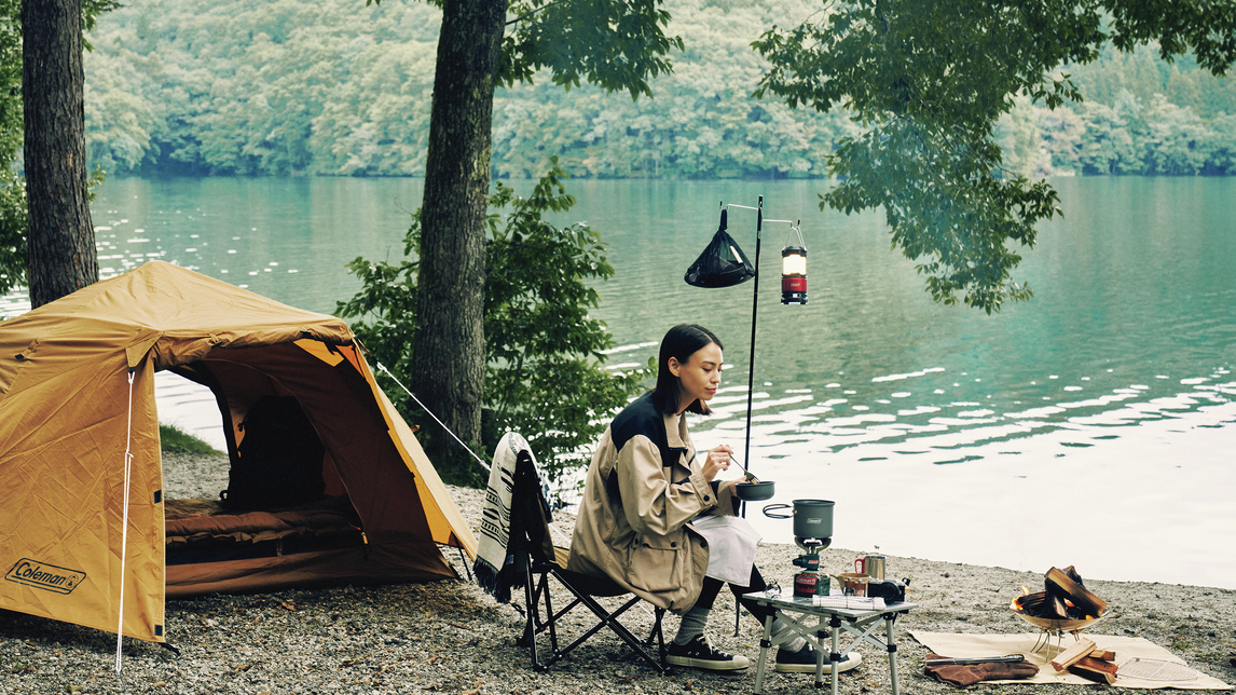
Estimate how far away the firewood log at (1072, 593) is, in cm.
538.3
